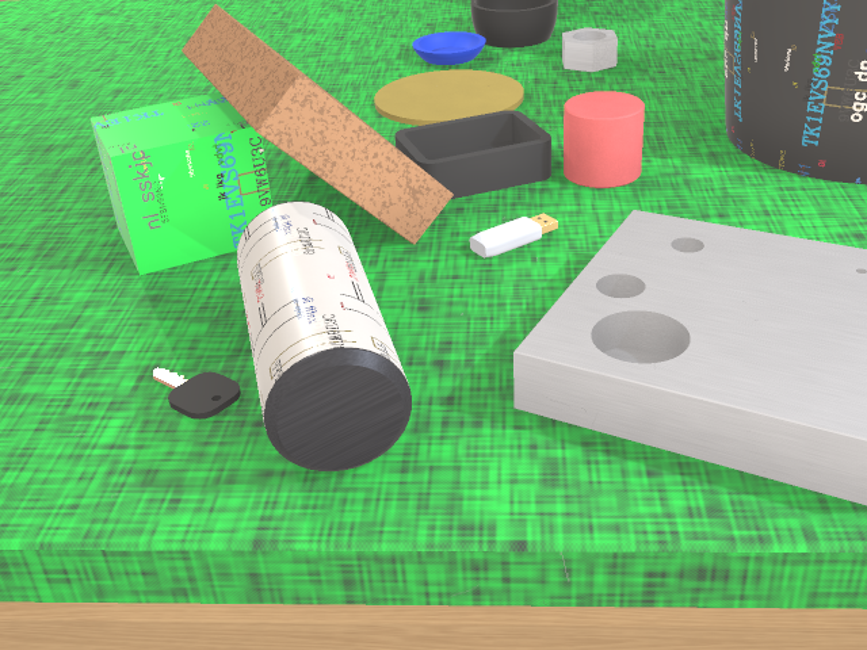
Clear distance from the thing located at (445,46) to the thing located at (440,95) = 0.018 metres
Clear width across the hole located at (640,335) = 0.038 metres
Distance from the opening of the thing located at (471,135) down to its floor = 0.018 metres
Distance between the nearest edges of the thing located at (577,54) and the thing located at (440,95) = 0.048 metres
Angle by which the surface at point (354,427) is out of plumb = 0 deg
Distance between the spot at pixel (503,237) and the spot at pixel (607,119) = 0.098 metres
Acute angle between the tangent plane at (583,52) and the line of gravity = 1 deg
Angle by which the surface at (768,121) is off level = 84 deg
